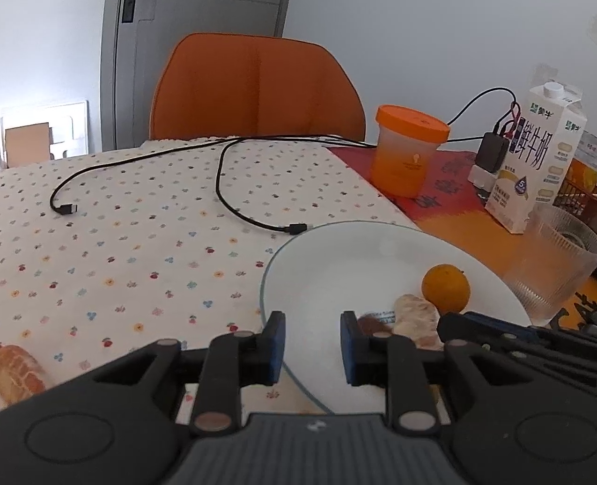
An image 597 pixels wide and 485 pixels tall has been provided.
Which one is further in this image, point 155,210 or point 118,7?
point 118,7

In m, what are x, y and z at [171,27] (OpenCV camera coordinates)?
(-0.594, -0.972, 1.293)

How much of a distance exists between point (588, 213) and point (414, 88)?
0.662m

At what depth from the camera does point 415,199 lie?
0.467 meters

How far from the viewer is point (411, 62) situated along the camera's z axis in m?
0.931

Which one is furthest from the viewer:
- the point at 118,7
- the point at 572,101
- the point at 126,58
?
the point at 126,58

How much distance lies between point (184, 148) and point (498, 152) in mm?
517

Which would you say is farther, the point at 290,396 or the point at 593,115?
the point at 593,115

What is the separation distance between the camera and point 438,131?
404 millimetres

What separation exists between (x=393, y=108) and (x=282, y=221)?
0.242 metres

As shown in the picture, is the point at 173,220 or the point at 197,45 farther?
the point at 197,45

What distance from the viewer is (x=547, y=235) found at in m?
0.243

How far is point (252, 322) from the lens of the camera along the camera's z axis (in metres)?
0.244

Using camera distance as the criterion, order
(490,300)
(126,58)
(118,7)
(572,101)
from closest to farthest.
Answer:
(490,300) → (572,101) → (118,7) → (126,58)

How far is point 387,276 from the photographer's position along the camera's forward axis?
29.1 cm

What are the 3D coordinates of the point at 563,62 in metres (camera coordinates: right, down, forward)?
(0.585, -0.403, 0.528)

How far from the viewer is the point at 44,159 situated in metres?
1.273

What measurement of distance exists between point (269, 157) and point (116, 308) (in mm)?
317

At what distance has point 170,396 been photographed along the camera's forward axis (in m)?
0.077

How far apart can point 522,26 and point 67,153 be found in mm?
1814

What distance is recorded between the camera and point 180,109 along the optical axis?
0.597 m

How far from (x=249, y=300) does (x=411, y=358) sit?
0.189m

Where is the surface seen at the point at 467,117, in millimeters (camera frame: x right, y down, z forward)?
(452, -338, 817)
